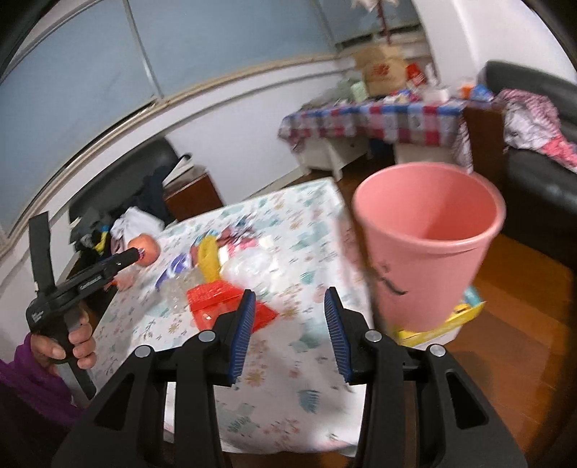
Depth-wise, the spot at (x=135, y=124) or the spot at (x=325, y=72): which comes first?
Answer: the spot at (x=135, y=124)
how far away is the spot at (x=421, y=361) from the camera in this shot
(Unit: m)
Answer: 0.065 meters
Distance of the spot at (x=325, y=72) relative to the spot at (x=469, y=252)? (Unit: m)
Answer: 2.023 meters
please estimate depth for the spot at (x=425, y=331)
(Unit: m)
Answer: 0.321 meters
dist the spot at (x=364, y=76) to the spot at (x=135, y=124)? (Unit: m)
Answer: 1.456 meters
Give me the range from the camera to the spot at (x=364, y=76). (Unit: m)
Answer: 1.107 meters
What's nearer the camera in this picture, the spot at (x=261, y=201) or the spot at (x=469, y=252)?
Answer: the spot at (x=469, y=252)
